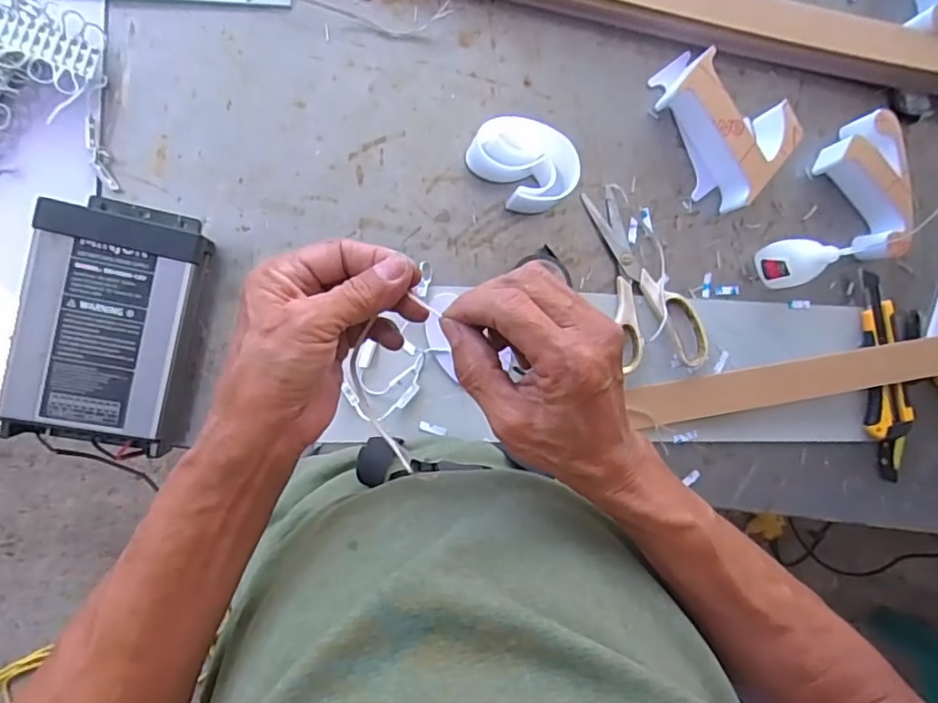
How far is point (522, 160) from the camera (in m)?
0.484
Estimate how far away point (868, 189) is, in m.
0.548
